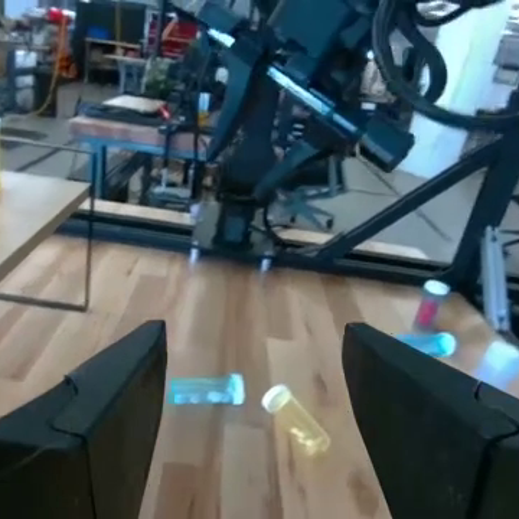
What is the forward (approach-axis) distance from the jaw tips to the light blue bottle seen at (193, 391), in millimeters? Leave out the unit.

251

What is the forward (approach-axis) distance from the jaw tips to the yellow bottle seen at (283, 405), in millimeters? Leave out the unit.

252

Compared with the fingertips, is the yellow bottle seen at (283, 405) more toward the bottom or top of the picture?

bottom

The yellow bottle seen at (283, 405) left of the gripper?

no

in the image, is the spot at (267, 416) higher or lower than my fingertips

lower

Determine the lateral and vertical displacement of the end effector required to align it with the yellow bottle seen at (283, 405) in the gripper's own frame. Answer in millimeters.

right: 45, down: 207

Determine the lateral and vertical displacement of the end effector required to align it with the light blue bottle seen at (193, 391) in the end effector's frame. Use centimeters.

left: 3.5, down: 19.1

